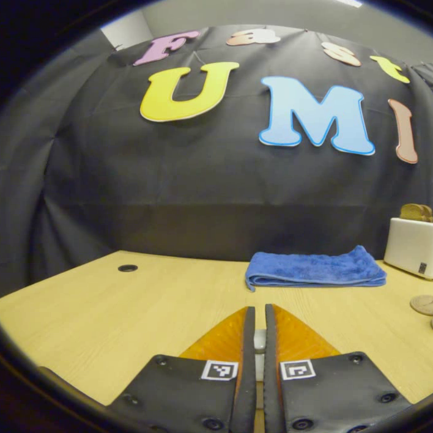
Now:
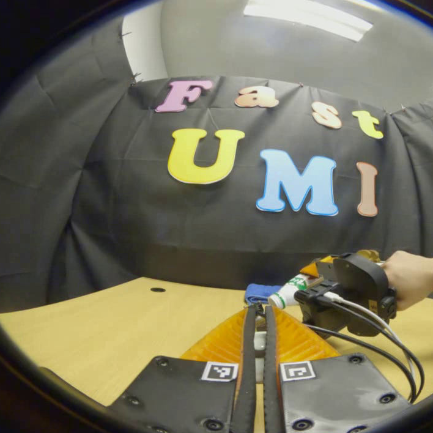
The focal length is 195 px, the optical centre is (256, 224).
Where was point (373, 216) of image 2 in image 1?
[413, 164]
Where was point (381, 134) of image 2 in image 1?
[407, 80]
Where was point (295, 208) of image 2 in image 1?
[316, 142]
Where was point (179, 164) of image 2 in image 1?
[154, 103]
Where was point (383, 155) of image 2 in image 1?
[414, 100]
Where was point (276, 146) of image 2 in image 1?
[283, 74]
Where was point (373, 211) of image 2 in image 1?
[414, 158]
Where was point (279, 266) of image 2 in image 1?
[297, 226]
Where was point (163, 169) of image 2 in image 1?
[135, 112]
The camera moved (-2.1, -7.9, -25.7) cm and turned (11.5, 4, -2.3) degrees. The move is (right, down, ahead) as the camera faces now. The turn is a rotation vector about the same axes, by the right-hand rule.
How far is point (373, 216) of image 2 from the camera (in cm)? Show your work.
Match in image 1: (413, 164)
Lens distortion: too large to triangulate
Depth by eye ≈ 88.1 cm
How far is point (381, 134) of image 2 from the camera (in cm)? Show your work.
Match in image 1: (407, 80)
Lens distortion: too large to triangulate
Depth by eye ≈ 97.1 cm
